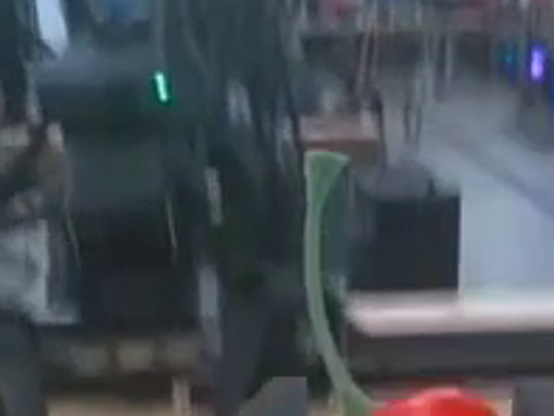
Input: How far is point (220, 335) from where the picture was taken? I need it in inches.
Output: around 15.4 inches
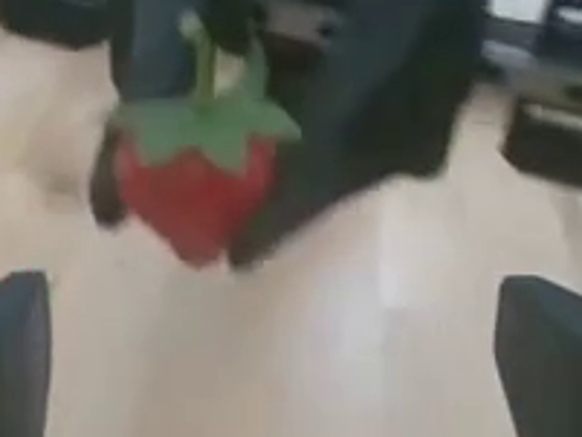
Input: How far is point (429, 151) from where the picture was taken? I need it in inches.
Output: around 9.3 inches
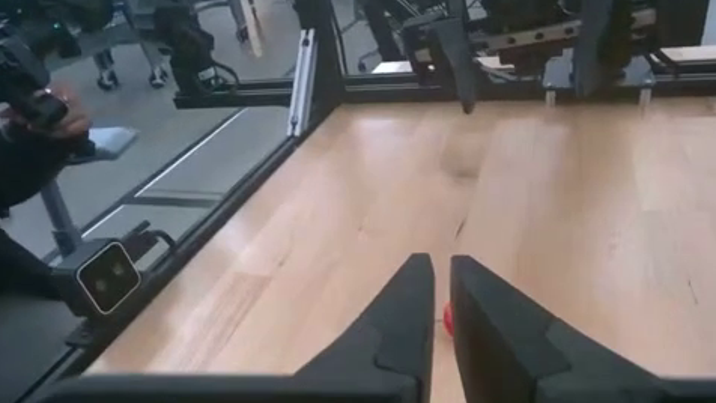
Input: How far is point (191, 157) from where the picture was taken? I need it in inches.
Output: around 112.5 inches
